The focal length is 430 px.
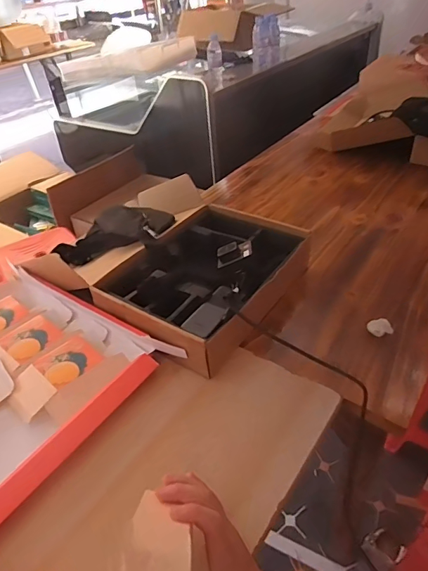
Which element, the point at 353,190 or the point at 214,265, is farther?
the point at 353,190

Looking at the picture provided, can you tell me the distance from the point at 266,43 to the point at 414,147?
135.9cm

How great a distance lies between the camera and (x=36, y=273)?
84.6 centimetres

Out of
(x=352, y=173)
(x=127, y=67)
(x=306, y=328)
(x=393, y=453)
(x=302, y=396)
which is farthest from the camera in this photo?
(x=127, y=67)

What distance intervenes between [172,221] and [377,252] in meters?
0.45

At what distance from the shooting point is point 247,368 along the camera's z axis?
0.70 meters

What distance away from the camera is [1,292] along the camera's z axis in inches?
34.11

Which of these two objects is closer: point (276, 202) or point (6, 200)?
point (276, 202)

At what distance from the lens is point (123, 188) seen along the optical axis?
2.22 meters

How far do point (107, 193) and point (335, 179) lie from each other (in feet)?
4.01

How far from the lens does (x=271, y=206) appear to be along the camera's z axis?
1.15 meters

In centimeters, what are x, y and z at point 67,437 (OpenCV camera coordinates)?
(-20.0, 20.9, 59.5)

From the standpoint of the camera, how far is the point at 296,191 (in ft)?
3.80

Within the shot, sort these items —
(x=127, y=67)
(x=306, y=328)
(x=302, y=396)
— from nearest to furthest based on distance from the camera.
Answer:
(x=302, y=396) < (x=306, y=328) < (x=127, y=67)

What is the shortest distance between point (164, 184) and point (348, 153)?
0.67m

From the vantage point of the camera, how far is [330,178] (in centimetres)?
141.5

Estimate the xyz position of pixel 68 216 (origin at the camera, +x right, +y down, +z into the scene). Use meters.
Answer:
(-0.622, -0.296, 1.860)

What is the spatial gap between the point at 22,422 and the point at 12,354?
13.2cm

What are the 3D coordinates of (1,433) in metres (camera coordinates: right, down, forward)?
(-0.310, 0.216, 0.635)

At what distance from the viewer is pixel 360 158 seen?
137.6 cm

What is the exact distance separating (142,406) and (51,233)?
1134mm

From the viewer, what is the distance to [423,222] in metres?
0.99

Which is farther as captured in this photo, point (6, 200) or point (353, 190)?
point (6, 200)
